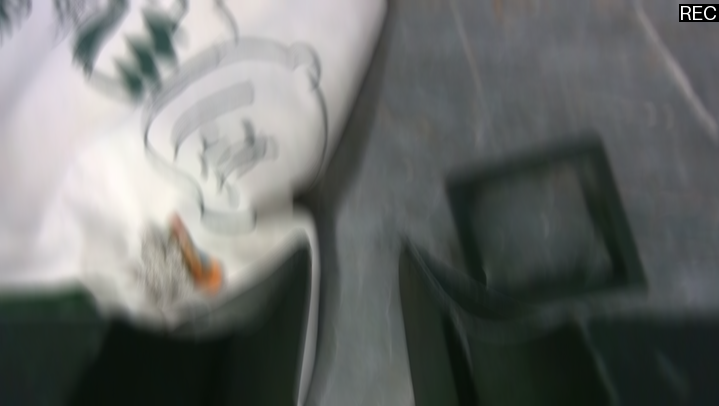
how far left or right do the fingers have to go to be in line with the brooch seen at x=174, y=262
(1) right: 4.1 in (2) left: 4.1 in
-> 2
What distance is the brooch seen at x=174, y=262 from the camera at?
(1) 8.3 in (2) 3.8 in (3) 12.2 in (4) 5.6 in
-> 1
